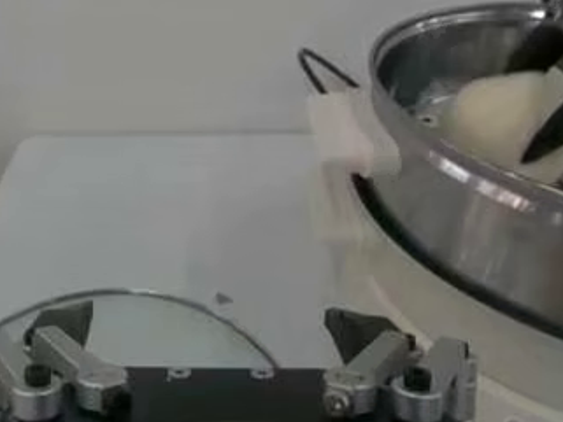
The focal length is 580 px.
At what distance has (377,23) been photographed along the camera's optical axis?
65.5 centimetres

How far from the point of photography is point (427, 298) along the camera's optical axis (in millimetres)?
343

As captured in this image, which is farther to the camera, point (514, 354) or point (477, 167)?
point (514, 354)

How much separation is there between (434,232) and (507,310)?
1.95 inches

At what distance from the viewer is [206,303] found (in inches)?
19.24

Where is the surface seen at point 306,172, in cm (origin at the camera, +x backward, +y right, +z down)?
(-66.0, 2.4, -4.4)

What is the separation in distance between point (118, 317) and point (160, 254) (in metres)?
0.087

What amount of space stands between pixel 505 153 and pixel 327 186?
0.334 feet

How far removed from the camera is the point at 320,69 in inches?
26.45

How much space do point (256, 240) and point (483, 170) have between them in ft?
1.006

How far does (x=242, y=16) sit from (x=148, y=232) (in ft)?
0.854

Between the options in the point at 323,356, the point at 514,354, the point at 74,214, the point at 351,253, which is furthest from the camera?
the point at 74,214

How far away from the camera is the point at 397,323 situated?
1.242ft

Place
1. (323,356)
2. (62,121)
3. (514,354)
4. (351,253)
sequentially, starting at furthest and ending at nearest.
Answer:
(62,121)
(323,356)
(351,253)
(514,354)

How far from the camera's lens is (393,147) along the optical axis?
326mm

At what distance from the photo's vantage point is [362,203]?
1.183 ft

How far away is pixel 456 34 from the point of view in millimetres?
445

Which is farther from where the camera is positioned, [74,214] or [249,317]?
[74,214]

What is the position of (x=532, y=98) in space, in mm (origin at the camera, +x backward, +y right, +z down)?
(-346, 137, -63)

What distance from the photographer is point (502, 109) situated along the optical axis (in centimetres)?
35.2

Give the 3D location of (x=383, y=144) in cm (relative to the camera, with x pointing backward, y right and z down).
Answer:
(-33.0, 5.4, -3.7)

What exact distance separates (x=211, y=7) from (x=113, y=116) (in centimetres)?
17.6

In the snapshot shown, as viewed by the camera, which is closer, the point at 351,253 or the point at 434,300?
the point at 434,300
